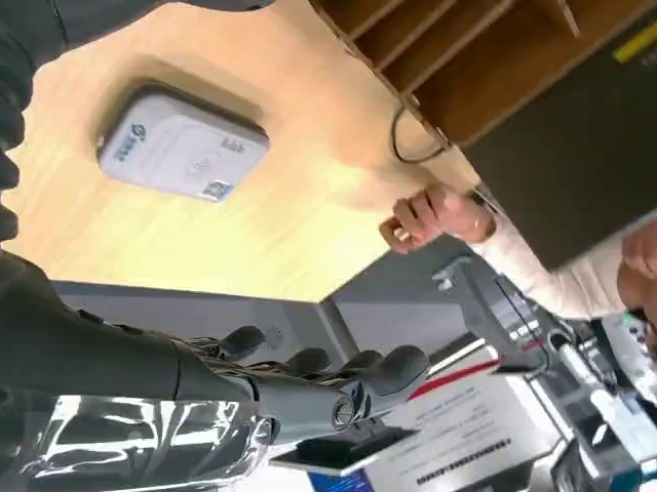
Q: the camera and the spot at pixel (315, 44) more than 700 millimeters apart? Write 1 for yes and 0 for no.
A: 0
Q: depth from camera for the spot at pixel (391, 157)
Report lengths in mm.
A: roughly 554 millimeters
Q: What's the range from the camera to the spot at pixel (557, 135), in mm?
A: roughly 369 millimeters
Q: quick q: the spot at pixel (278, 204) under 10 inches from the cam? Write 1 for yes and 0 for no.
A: 0
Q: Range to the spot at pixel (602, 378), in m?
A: roughly 1.824 meters
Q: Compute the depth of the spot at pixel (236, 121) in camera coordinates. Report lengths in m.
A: roughly 0.376 meters
